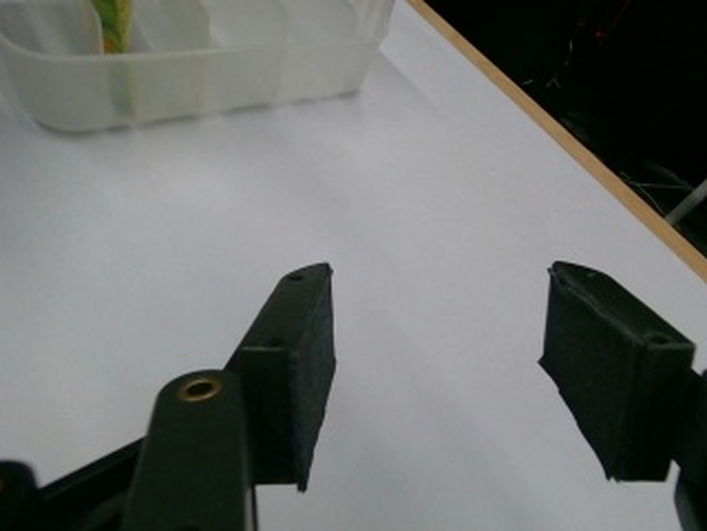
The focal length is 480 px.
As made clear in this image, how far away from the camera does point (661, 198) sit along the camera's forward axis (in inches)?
63.11

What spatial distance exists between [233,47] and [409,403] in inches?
8.23

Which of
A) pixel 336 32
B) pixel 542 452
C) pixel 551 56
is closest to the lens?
pixel 542 452

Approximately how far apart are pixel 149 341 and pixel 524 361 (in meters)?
0.186

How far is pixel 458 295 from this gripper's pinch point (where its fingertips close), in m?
0.167

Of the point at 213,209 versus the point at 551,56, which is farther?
the point at 551,56

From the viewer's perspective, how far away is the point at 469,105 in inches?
16.15

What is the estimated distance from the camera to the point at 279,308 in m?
0.084

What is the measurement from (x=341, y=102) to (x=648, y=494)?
309 mm

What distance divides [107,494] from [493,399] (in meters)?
0.203

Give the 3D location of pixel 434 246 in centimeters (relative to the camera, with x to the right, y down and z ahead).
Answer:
(5.0, -1.2, 29.0)

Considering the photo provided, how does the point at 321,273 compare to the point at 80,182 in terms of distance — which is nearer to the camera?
the point at 321,273

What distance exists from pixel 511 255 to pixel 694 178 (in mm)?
1725

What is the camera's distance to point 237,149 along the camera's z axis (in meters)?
0.295

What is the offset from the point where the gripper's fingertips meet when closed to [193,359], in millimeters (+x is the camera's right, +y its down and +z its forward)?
(-86, 33, 99)

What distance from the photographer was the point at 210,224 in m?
0.256

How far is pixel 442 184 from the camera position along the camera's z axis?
1.087 ft

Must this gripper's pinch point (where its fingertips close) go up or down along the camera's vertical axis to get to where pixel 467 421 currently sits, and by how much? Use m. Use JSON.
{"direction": "down", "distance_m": 0.068}

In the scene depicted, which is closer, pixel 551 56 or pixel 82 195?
pixel 82 195

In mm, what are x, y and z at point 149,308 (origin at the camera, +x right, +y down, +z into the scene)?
(-88, 19, 219)

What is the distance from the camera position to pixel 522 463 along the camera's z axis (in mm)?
218

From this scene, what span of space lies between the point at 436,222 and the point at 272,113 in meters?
0.130

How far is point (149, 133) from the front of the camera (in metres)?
0.283

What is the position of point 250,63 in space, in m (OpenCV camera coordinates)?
(-0.058, -0.116, 0.282)

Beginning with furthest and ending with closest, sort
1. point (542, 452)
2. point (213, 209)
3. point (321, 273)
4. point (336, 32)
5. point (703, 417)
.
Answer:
point (336, 32) → point (213, 209) → point (542, 452) → point (321, 273) → point (703, 417)

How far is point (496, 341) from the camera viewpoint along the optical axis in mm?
259

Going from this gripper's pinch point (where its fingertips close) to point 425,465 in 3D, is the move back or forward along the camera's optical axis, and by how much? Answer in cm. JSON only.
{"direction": "forward", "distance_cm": 9.6}
